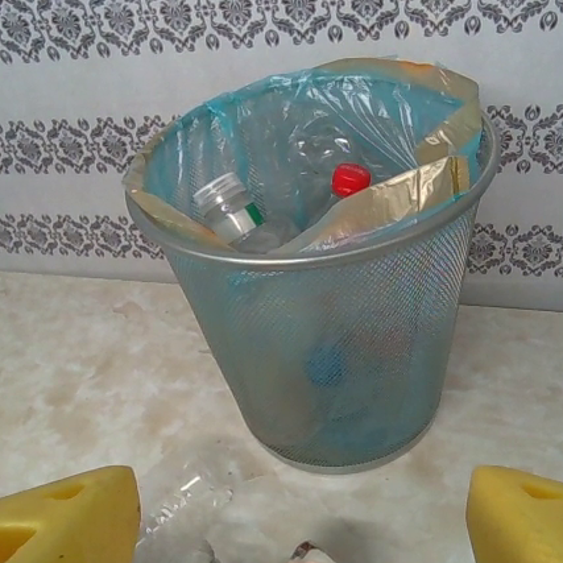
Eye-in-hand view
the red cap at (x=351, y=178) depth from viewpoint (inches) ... 16
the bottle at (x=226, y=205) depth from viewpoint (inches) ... 16
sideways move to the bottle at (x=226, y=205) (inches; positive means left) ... 2
